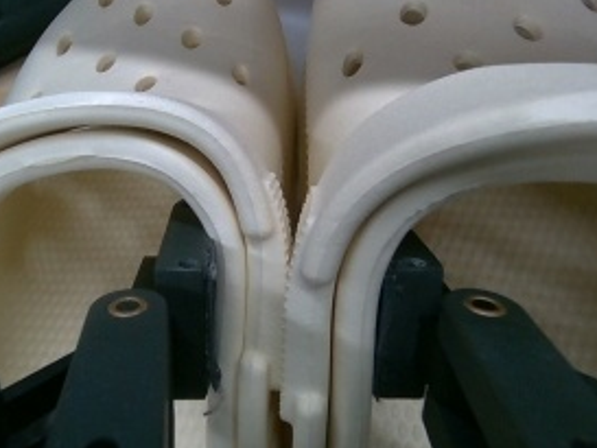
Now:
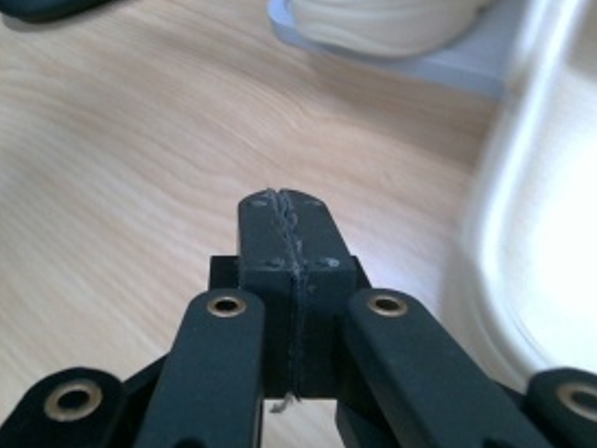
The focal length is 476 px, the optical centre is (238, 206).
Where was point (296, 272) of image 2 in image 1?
on the gripper
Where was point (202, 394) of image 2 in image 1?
on the gripper
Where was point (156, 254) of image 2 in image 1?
hidden
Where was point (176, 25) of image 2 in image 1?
hidden
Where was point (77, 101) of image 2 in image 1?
out of view
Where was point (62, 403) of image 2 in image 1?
on the gripper
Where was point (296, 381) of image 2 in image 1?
on the gripper
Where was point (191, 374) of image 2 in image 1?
on the gripper
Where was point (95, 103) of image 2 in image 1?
out of view
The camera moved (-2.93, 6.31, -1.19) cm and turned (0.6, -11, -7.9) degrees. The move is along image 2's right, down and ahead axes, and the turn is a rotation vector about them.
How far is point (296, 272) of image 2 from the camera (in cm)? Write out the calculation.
In image 1: it moves with the camera, so can't triangulate
Depth by eye: about 8.0 cm
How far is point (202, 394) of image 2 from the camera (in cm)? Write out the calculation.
In image 1: it moves with the camera, so can't triangulate
Depth by eye: about 5.6 cm
